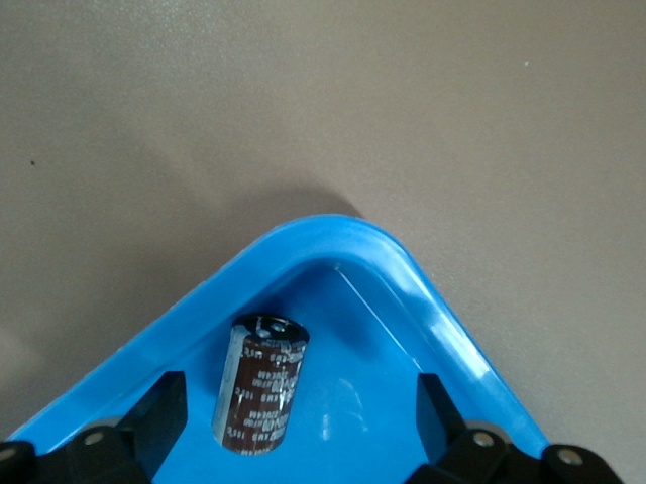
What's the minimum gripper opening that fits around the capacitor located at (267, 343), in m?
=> Just about 0.027 m.
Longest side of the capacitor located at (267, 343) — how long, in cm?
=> 5.1 cm, roughly.
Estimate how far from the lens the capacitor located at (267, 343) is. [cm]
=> Estimated at 13.8 cm.
